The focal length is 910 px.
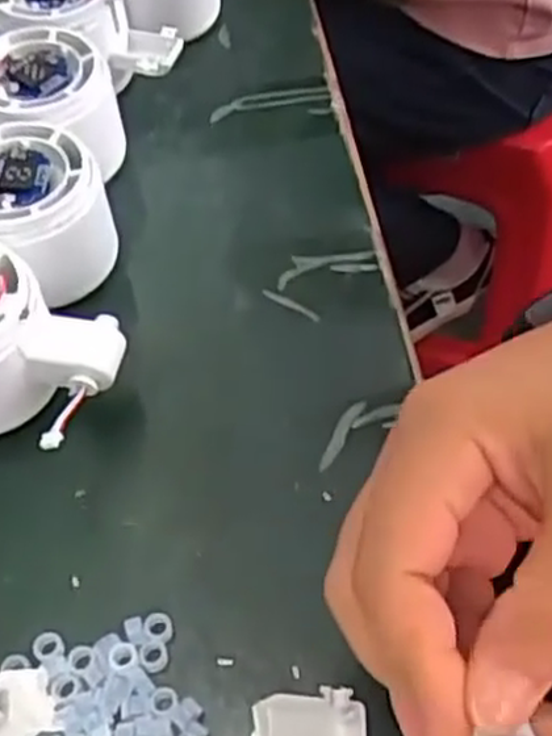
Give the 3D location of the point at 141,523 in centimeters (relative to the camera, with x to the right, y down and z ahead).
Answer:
(-4.6, 5.4, 31.7)

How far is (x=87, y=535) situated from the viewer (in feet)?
1.038

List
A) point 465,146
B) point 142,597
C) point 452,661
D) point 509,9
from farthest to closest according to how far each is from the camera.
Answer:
point 465,146, point 509,9, point 142,597, point 452,661

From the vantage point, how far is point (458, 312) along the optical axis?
1.020 m

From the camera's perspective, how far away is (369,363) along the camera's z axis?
1.125 feet

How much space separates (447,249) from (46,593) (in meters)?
0.733

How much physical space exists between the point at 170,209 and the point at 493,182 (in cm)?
57.0

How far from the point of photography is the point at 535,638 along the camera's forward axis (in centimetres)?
20.5

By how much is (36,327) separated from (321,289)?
11.7cm

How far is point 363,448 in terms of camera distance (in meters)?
0.326

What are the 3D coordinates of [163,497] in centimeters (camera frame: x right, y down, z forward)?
(-3.9, 4.5, 32.2)

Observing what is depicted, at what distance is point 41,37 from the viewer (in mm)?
389

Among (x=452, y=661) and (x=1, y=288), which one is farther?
(x=1, y=288)

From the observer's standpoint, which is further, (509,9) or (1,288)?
(509,9)

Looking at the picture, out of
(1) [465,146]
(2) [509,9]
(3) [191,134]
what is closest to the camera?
(3) [191,134]

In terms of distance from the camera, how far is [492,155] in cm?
85.7

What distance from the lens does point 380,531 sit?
217mm

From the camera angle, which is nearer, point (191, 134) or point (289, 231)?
point (289, 231)

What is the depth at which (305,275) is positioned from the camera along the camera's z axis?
37.5cm

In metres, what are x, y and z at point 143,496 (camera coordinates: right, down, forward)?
(-0.046, 0.045, 0.323)

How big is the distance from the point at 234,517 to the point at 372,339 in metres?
0.087

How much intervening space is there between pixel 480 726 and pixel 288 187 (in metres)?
0.255

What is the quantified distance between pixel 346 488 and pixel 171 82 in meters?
0.231
